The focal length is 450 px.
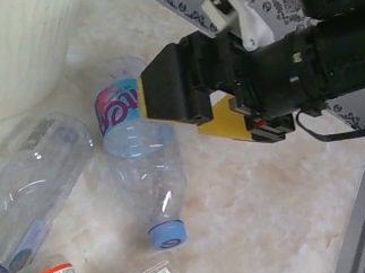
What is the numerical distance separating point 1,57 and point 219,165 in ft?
0.797

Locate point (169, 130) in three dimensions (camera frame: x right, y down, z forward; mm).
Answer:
(-12, -5, 435)

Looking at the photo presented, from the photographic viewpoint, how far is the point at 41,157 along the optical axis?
386 mm

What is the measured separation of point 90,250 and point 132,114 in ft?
0.423

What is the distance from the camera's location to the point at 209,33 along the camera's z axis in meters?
0.748

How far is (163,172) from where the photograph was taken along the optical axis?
1.352ft

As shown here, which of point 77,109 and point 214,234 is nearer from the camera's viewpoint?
point 214,234

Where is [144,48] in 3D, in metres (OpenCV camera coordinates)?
(-0.048, -0.112, 0.595)

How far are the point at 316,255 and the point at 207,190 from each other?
0.141 meters

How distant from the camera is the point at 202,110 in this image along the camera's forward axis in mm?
326

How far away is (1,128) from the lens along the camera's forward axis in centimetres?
45.1

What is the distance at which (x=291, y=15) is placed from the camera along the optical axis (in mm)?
664

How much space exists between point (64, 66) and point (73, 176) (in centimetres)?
15.4

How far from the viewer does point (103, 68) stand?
54.8cm

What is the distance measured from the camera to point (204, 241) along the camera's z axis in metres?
0.435

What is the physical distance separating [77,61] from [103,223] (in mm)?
214

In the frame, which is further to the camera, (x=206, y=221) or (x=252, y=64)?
(x=206, y=221)

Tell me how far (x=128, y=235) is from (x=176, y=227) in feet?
0.177

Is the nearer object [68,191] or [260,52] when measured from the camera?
[260,52]

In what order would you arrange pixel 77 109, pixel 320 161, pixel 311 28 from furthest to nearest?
pixel 320 161 > pixel 77 109 > pixel 311 28

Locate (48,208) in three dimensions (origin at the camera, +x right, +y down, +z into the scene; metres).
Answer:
(-0.109, 0.059, 0.371)

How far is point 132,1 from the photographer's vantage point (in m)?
0.650

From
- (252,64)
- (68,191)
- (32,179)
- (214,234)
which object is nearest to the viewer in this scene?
(252,64)
